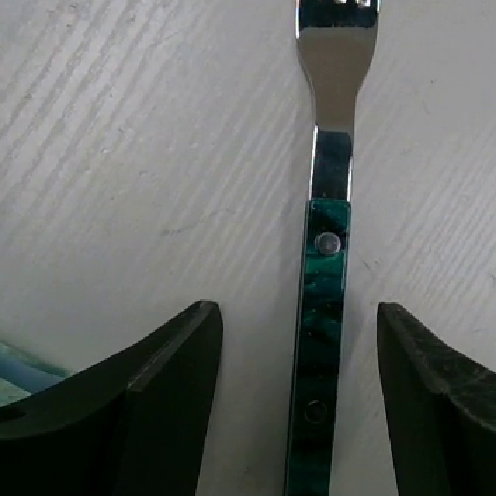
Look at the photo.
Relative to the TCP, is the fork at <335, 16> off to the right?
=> Yep.
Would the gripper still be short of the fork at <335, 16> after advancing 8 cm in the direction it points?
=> Nope.
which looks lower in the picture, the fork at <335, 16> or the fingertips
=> The fingertips.
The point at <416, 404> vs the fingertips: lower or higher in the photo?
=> Lower.
